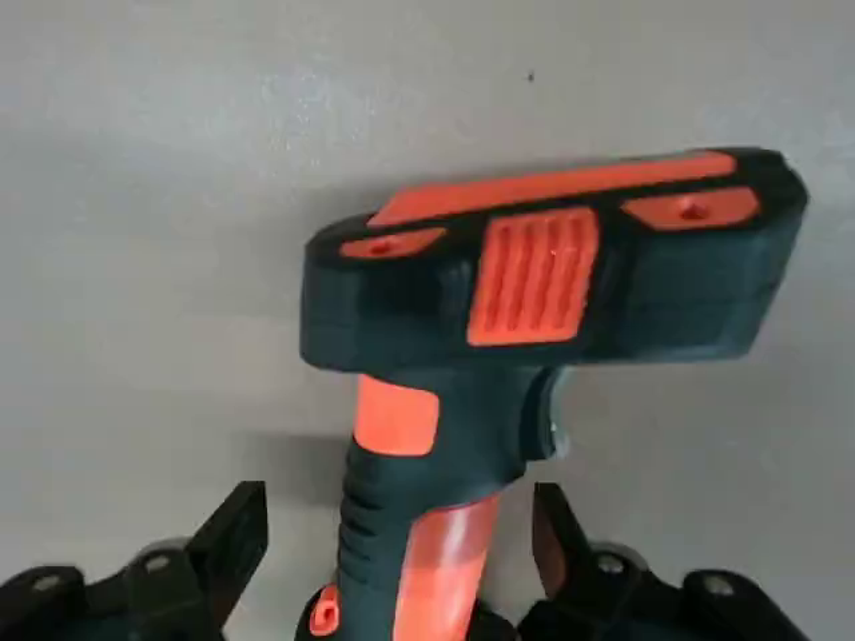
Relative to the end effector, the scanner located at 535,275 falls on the right.
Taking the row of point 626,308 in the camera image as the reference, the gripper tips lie below it.
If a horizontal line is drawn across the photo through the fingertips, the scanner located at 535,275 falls above it.
